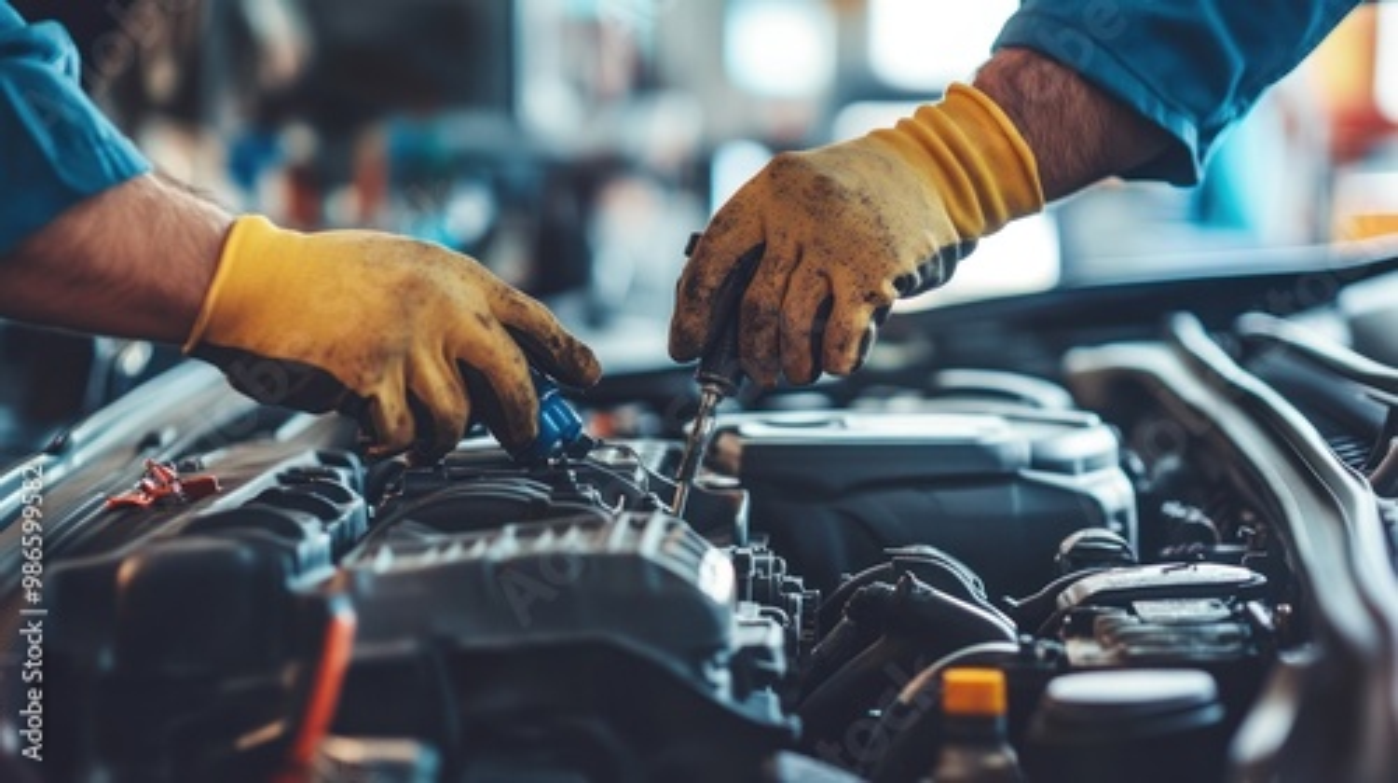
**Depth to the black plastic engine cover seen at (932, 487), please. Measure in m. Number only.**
1.336

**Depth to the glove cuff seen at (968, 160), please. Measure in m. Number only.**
1.374

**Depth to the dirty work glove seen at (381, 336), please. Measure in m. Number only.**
1.186

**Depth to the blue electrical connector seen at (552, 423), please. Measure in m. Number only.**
1.238

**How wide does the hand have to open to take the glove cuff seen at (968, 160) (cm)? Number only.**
8.4

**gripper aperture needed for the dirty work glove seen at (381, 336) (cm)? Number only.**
10.6

